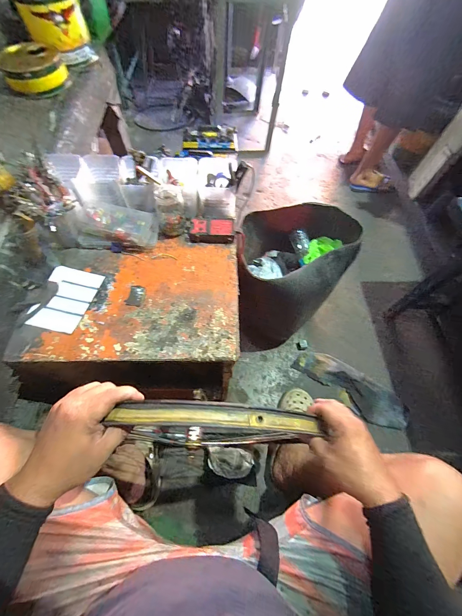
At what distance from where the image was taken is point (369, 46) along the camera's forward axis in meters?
1.210

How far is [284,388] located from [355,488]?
61.3 cm

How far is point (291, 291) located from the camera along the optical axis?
0.735 metres

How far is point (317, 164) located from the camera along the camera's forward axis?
5.108ft

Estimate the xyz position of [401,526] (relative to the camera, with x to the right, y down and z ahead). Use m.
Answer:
(0.213, 0.273, 0.340)

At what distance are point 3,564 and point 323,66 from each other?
292.2 centimetres

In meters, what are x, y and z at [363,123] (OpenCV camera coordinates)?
(0.698, -0.970, 1.432)

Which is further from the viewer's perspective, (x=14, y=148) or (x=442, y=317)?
(x=442, y=317)

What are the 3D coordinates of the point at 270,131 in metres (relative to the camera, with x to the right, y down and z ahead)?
(0.213, -0.955, 1.469)

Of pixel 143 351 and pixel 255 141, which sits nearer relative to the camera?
pixel 143 351

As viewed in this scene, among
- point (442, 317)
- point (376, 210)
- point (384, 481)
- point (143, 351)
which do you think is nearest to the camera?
point (384, 481)

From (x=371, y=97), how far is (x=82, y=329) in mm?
1644

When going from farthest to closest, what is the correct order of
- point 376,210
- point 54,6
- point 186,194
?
point 376,210 > point 54,6 > point 186,194

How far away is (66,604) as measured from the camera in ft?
1.127

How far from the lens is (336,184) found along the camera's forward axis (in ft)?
4.895

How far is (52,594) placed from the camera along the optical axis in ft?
1.111

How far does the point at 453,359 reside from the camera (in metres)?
1.071

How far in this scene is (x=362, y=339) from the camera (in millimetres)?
1064

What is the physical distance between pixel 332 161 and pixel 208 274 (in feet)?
4.547

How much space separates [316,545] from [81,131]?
111.1cm

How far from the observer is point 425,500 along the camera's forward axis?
1.322 ft

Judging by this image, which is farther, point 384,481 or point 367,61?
point 367,61

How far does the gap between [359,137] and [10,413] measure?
1849 millimetres
